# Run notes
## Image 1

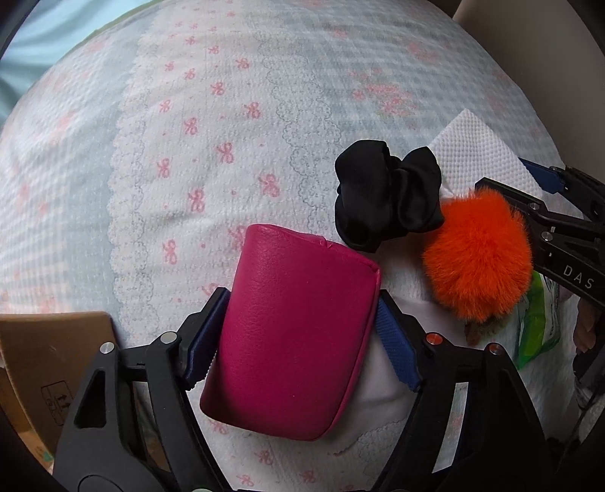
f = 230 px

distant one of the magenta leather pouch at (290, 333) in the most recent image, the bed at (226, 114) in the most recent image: bed
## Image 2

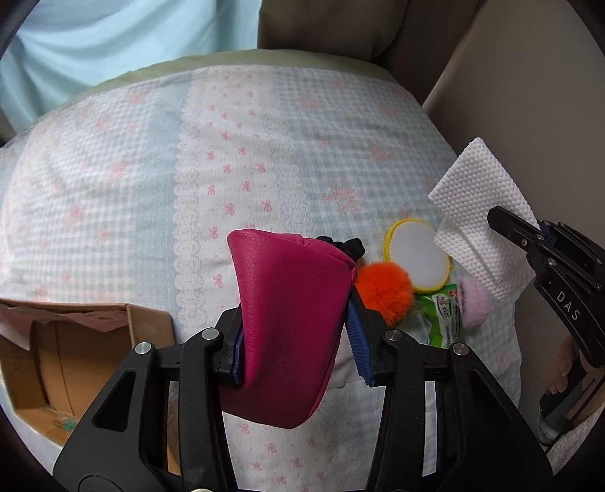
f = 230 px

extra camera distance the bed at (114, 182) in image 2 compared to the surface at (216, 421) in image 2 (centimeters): 23
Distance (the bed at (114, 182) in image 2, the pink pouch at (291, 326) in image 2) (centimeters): 36
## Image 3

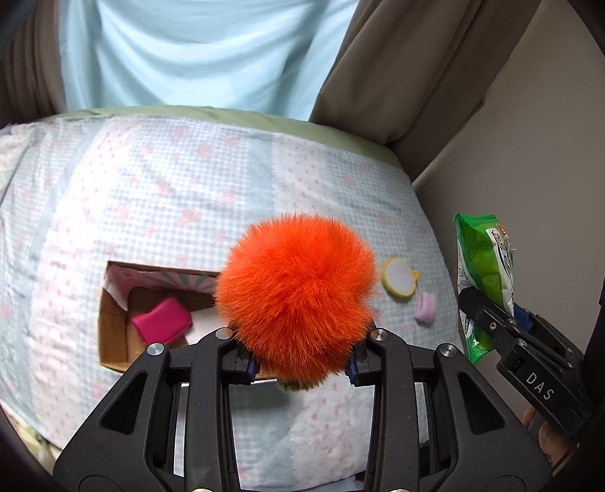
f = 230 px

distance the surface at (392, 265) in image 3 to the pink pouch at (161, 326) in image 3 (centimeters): 54
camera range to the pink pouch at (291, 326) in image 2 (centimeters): 9
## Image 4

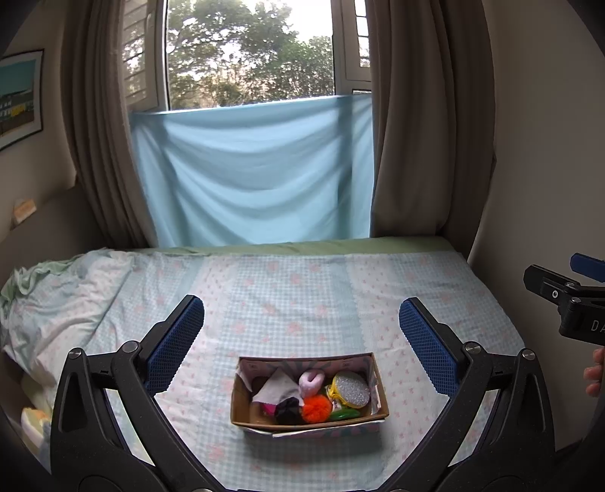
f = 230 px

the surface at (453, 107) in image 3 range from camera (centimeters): 68
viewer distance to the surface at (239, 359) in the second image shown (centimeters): 7
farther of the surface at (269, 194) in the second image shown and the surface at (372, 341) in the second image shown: surface at (269, 194) in the second image shown
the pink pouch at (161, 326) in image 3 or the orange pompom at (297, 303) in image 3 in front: orange pompom
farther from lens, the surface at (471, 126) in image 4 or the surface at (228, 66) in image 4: surface at (228, 66) in image 4
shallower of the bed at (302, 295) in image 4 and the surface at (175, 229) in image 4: bed at (302, 295) in image 4
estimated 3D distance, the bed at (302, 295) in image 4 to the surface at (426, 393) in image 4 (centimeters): 51
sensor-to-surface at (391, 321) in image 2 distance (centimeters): 22
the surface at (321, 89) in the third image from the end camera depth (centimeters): 41
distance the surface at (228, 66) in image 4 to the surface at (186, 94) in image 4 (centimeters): 26
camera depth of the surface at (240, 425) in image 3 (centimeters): 30
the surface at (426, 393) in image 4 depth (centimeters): 43
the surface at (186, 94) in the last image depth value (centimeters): 92
